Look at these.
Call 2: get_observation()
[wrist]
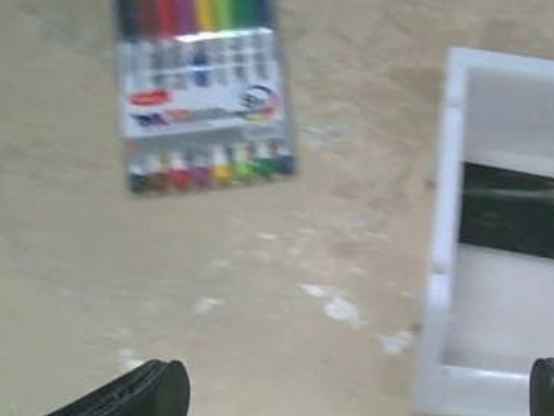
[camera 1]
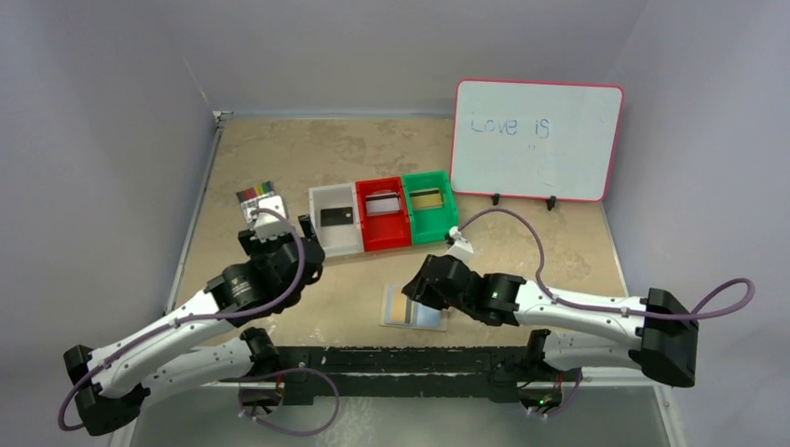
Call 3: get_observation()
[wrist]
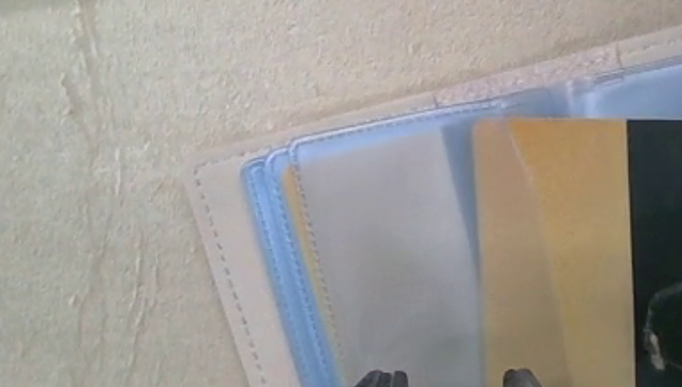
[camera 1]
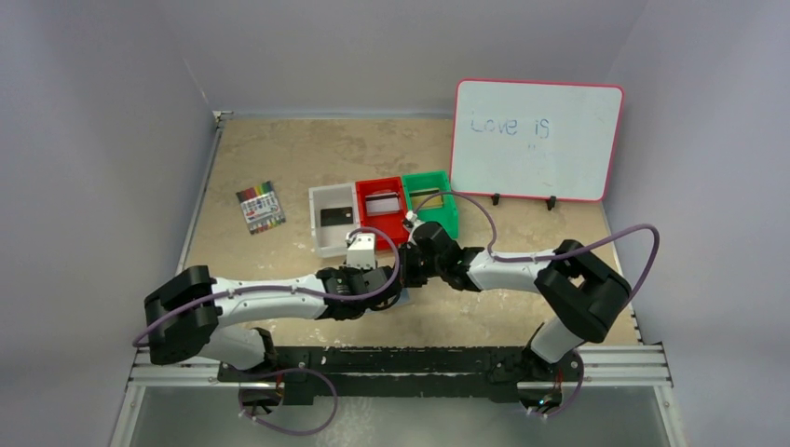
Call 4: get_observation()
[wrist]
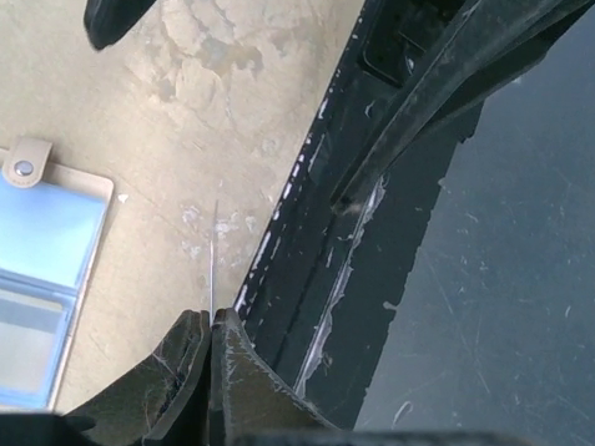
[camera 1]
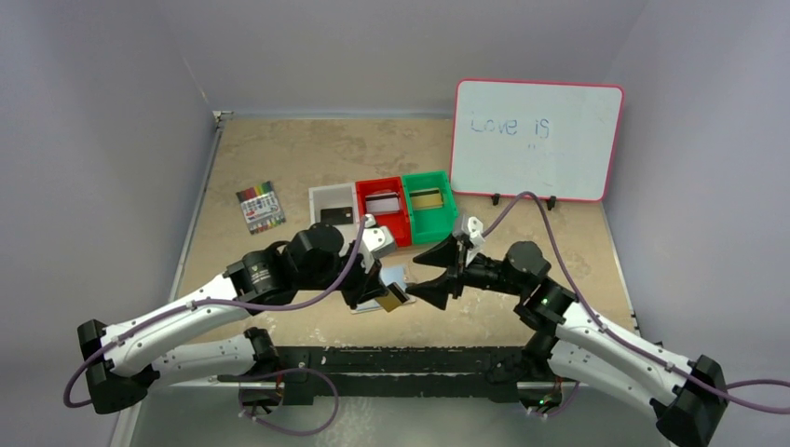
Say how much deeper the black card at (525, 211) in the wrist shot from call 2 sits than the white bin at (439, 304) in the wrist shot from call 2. 9.0 cm.
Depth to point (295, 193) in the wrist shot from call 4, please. 38.3 cm.
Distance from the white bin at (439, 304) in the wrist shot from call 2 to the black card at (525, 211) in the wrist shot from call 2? 12.4 cm.
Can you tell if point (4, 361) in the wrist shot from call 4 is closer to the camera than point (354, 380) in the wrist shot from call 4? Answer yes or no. Yes.
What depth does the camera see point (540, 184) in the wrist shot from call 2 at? 38.0 cm.
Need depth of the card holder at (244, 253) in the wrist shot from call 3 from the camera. 18.5 cm.
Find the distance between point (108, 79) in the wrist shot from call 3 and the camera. 18.6 cm.
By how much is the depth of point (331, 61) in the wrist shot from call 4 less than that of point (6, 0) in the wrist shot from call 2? 6.5 cm.
